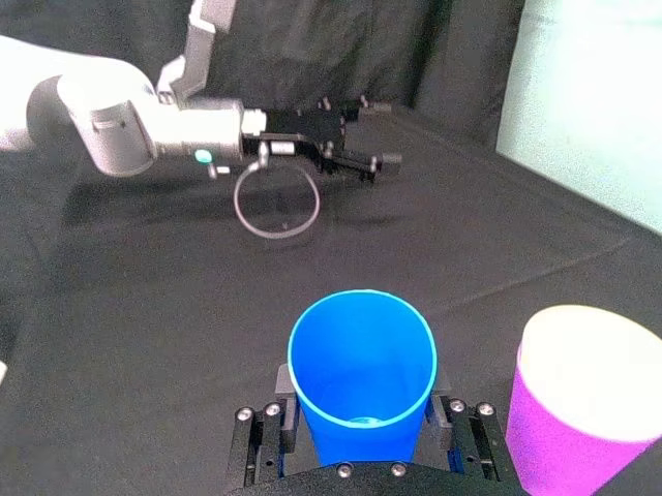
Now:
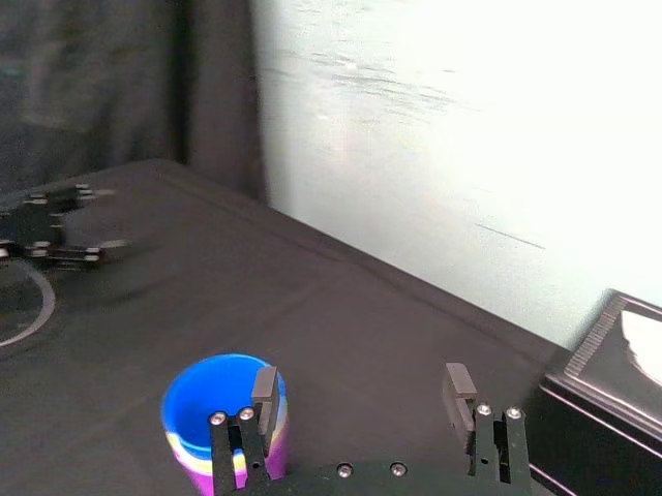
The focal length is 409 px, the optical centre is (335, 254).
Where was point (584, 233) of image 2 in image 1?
out of view
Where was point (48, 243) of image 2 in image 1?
[333, 146]
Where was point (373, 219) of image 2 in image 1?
[622, 202]
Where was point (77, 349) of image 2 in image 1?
[335, 259]
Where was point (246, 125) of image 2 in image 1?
[490, 75]
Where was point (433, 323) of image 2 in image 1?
out of view
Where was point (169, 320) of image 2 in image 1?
[423, 253]
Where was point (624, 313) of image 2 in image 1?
out of view
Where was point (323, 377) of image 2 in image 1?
hidden
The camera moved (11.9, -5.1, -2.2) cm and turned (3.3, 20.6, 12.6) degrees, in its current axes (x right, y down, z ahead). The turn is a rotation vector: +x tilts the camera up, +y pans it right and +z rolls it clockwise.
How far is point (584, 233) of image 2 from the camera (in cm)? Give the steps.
Match in image 1: out of view, so can't triangulate
Depth by eye ≈ 58.7 cm
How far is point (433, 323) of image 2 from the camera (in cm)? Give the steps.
Match in image 1: out of view, so can't triangulate
Depth by eye ≈ 42.8 cm
